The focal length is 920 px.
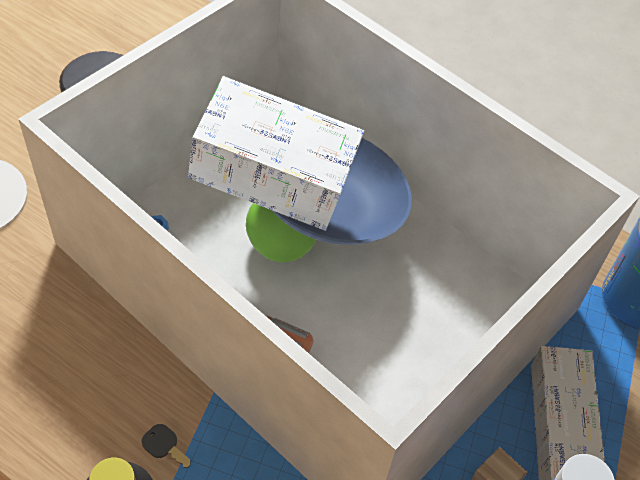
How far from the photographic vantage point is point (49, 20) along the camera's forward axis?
1055 millimetres

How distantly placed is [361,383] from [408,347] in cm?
5.7

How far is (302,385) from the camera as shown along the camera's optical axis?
63.7 cm

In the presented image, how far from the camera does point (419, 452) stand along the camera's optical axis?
0.666 m

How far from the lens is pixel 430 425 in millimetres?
632

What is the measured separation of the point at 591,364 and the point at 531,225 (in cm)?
13.3

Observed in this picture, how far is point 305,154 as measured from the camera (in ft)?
2.386

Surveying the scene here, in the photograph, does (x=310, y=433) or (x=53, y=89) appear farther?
(x=53, y=89)

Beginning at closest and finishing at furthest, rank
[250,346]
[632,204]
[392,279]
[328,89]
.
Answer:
[250,346] → [632,204] → [392,279] → [328,89]

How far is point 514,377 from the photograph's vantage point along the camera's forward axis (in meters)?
0.812

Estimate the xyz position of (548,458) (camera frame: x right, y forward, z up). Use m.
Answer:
(0.184, 0.737, -0.176)

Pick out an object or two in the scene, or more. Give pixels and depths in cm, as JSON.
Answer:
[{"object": "key", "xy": [163, 444], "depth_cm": 75.6}]

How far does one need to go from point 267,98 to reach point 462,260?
26.5cm

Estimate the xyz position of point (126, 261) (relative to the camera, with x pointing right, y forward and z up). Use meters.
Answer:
(-0.159, 0.752, -0.018)

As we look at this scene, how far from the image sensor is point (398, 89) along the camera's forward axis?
844mm

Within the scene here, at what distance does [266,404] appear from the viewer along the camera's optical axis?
71.3cm

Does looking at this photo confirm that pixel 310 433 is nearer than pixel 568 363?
Yes

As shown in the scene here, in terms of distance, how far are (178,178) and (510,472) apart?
1.412 feet
